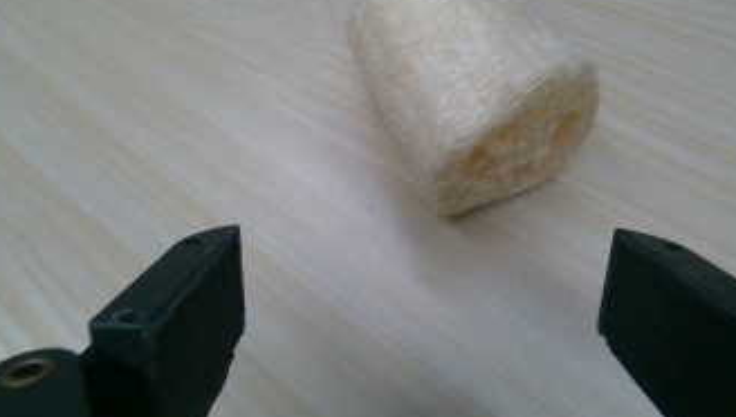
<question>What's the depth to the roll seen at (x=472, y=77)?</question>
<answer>0.130 meters.</answer>
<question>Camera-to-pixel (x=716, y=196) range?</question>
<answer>0.174 meters.</answer>
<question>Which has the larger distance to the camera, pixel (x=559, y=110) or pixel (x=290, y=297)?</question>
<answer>Pixel (x=290, y=297).</answer>
